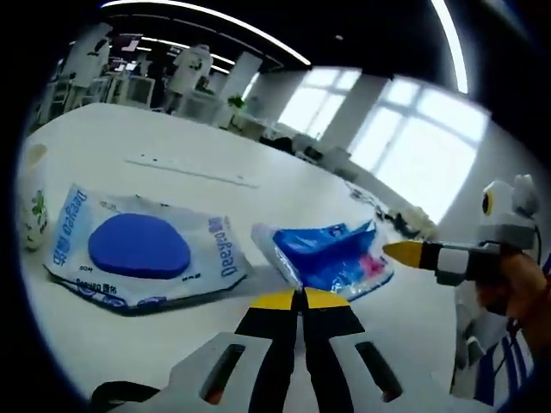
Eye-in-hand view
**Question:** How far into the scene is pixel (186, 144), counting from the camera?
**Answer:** The distance between the camera and pixel (186, 144) comes out to 416 mm.

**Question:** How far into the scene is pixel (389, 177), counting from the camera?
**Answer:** The distance between the camera and pixel (389, 177) comes out to 2115 mm.

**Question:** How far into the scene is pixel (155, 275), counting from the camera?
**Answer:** The distance between the camera and pixel (155, 275) comes out to 115 mm.

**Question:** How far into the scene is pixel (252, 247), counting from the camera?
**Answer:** The distance between the camera and pixel (252, 247) comes out to 233 mm.

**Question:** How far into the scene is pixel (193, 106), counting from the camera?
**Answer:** The distance between the camera and pixel (193, 106) comes out to 1553 mm.

